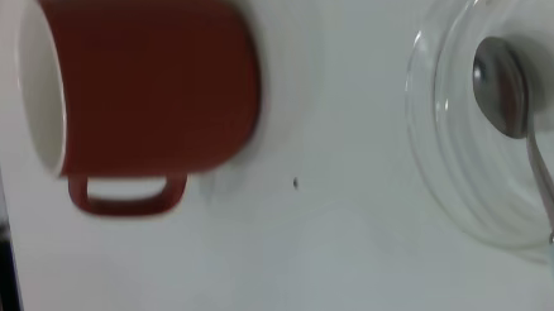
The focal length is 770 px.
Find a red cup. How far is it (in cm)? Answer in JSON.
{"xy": [139, 73], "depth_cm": 31.5}
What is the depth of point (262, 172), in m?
0.365
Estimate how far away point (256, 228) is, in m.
0.378
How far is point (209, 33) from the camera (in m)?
0.337
